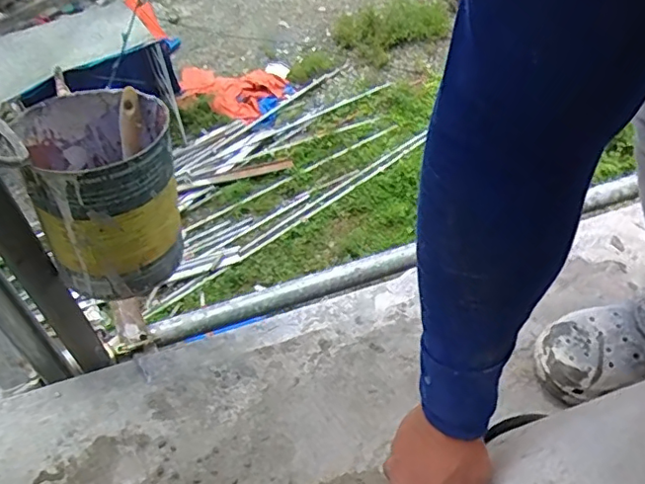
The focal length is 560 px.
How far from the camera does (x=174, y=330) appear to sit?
99.7 cm

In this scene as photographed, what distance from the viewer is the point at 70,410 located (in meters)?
0.785

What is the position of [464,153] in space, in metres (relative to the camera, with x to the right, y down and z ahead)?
(0.088, -0.055, 0.351)

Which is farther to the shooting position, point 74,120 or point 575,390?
point 575,390

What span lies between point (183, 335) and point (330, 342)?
0.318 metres

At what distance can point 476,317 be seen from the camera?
1.365ft

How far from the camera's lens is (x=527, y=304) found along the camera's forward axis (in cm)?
43.2

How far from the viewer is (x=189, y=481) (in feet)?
2.349

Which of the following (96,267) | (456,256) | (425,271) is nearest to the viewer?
(456,256)

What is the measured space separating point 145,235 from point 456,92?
436mm

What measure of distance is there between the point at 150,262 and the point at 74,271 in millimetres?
90

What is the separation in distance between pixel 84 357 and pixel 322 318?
1.220 feet

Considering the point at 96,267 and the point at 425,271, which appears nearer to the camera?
the point at 425,271

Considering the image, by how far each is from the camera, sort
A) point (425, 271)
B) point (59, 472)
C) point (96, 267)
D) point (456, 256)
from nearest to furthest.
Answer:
point (456, 256) → point (425, 271) → point (96, 267) → point (59, 472)

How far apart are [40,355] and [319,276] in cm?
49.3

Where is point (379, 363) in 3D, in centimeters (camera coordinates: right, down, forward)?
(8.3, 17.7, 81.3)

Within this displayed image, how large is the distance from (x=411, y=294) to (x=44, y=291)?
54.0cm

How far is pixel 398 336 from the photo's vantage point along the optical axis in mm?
839

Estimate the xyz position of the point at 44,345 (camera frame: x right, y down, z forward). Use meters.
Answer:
(-0.412, 0.153, 0.809)

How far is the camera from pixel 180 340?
1000 mm

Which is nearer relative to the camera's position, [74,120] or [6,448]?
[74,120]

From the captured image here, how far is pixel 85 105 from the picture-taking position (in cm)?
66.7

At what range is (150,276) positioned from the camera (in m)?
0.705
